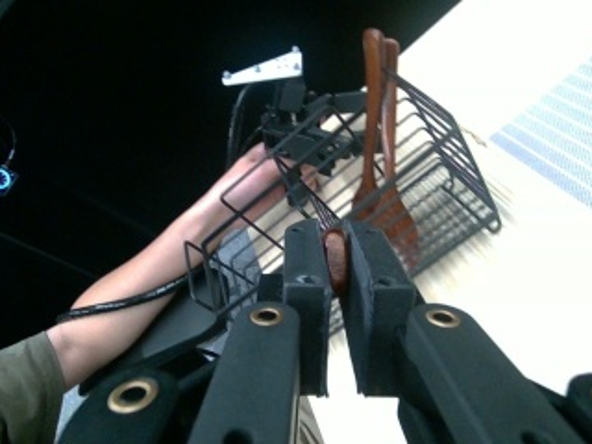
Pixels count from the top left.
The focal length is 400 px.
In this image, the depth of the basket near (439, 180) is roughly 38.7 cm.
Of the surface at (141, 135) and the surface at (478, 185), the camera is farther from the surface at (141, 135).
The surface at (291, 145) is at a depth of 39.6 cm.
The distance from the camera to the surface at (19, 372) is 42.3 cm.
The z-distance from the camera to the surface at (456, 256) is 33.9 cm.
